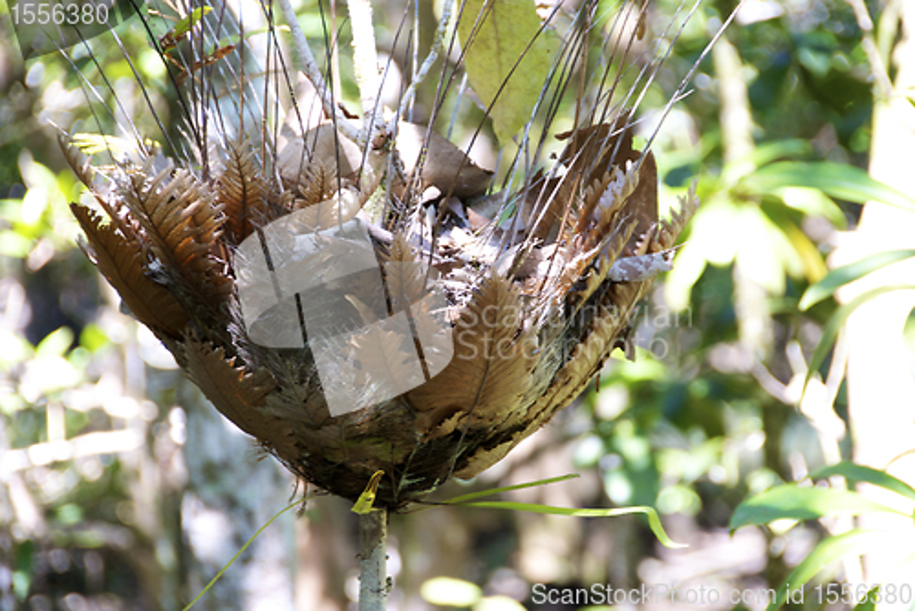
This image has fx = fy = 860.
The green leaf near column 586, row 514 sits 1055 mm from the camera.
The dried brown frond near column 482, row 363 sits 855 mm from the camera.
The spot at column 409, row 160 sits 1065 mm from the camera.
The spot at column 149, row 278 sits 922 mm from the camera.
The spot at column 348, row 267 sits 851 mm from the camera.
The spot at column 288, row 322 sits 881 mm from the camera.
